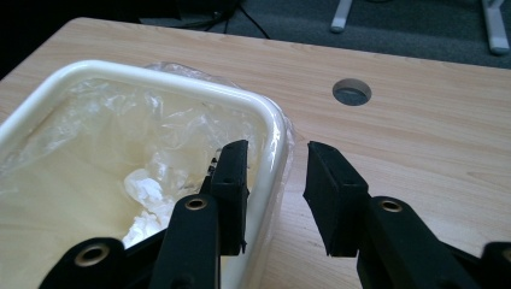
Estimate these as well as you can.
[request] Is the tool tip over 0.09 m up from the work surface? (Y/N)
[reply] Y
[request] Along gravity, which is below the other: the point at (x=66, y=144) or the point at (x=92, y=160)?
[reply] It's the point at (x=92, y=160).
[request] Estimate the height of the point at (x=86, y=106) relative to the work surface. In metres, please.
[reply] Its height is 0.138 m.
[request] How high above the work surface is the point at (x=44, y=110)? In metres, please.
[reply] It's 0.150 m up.
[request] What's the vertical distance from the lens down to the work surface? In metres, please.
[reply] It's 0.264 m up.
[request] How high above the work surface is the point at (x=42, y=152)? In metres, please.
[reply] It's 0.130 m up.
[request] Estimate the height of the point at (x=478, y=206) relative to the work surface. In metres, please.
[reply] It's 0.000 m up.
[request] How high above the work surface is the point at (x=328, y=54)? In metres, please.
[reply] It's 0.000 m up.
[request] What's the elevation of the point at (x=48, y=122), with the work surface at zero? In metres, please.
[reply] Its height is 0.143 m.
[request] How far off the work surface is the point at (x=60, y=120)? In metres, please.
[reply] It's 0.139 m up.
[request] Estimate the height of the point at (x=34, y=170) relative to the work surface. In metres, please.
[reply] It's 0.125 m up.
